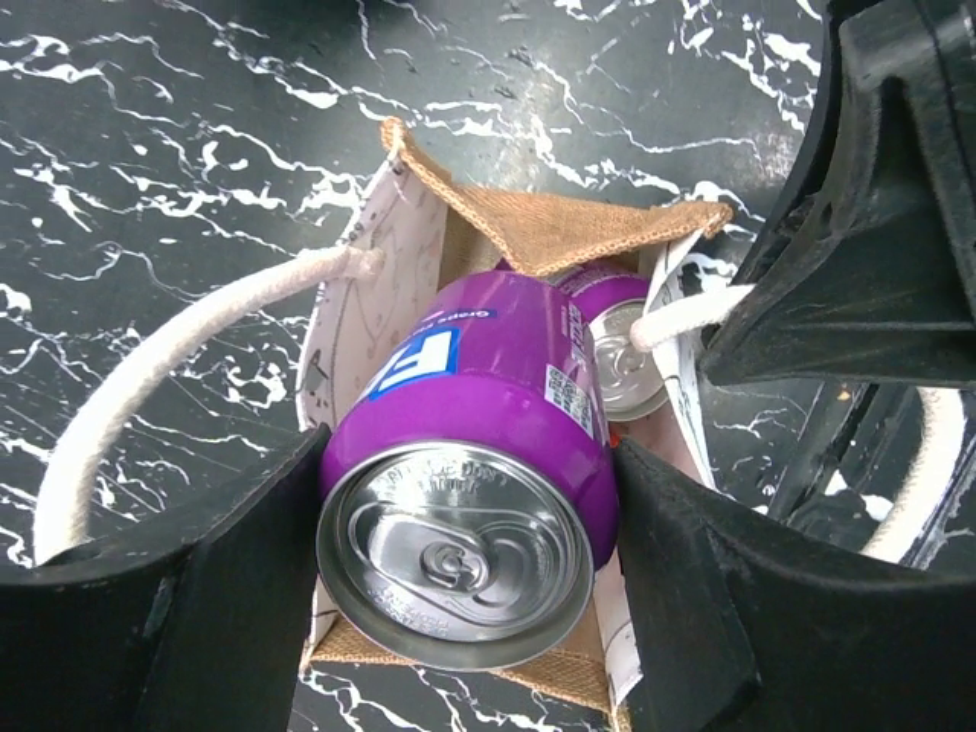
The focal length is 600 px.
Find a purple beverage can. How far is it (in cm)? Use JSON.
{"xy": [468, 519], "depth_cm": 10.9}
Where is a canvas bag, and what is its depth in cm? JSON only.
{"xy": [443, 229], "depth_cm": 33.4}
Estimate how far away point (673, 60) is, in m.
0.330
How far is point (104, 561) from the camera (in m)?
0.070
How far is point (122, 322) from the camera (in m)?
0.394
